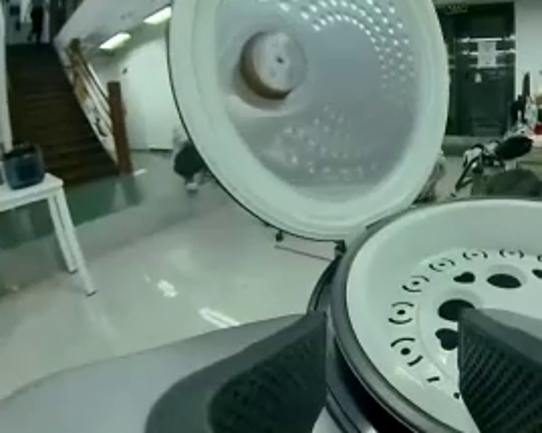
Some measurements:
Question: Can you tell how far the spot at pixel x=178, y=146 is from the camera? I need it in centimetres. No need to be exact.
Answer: 332 centimetres

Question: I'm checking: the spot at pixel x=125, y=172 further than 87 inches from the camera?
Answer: Yep

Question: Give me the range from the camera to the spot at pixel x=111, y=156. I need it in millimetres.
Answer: 4492 millimetres

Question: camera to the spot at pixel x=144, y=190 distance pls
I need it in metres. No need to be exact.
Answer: 3.86 metres

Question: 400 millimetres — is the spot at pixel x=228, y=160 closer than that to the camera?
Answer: Yep

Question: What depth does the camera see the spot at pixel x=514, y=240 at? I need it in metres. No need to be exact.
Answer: 0.20 metres

